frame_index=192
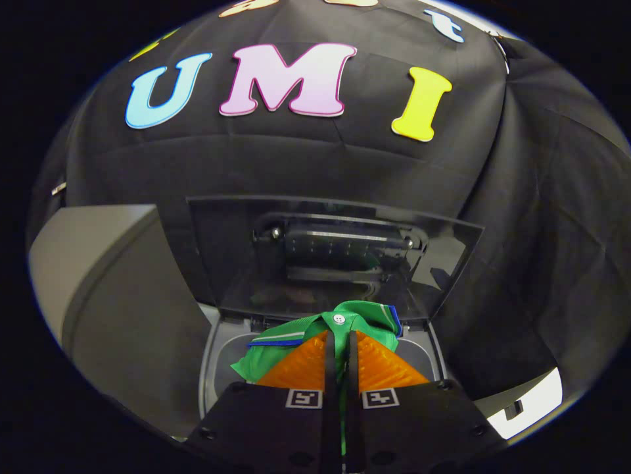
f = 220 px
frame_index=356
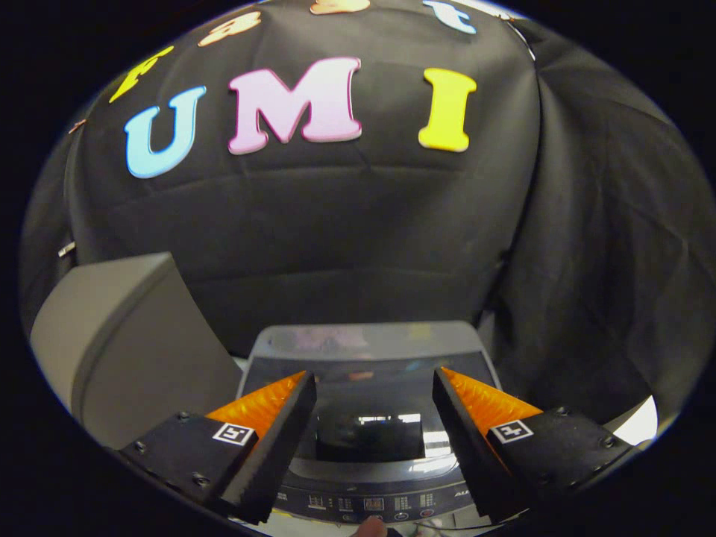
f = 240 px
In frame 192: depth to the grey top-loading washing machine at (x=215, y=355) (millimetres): 298
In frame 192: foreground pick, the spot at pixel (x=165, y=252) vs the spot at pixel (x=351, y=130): spot at pixel (x=165, y=252)
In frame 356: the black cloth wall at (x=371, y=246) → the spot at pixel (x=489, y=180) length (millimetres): 441
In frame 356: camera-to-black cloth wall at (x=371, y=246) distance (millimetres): 728
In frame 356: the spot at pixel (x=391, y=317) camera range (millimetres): 915
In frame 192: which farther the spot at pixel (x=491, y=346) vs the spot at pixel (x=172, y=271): spot at pixel (x=491, y=346)
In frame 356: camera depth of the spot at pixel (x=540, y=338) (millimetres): 652
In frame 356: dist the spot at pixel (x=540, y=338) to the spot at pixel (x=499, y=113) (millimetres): 870
